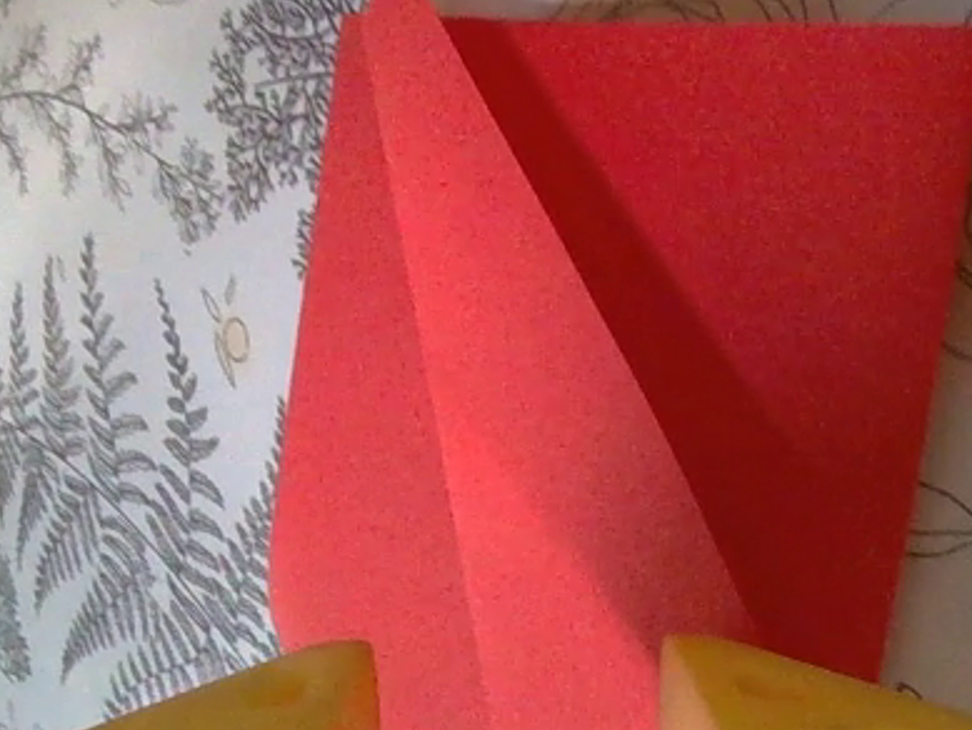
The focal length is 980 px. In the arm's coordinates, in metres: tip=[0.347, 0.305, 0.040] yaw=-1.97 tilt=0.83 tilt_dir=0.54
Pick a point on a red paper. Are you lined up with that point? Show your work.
Red paper: pixel (630, 286)
Going straight down, the gripper lands at: (636, 632)
Error right in the picture ≈ 0.000 m
Error up in the picture ≈ 0.038 m
Picture right, in the arm's axes = (cos(yaw), sin(yaw)) = (cos(-1.97), sin(-1.97)) = (-0.389, -0.921)
Picture up, in the arm's axes = (-sin(yaw), cos(yaw)) = (0.921, -0.389)
Move = error right × picture right + error up × picture up = 0.000 × (-0.389, -0.921) + 0.038 × (0.921, -0.389) = (0.035, -0.015) m
Target = tip + move = (0.347, 0.305) + (0.035, -0.015) = (0.382, 0.290) m
Length of the move = √(0.035² + (-0.015)²) = 0.038 m
Lined up (within 0.02 m)? 0.038 ≥ 0.02, so no
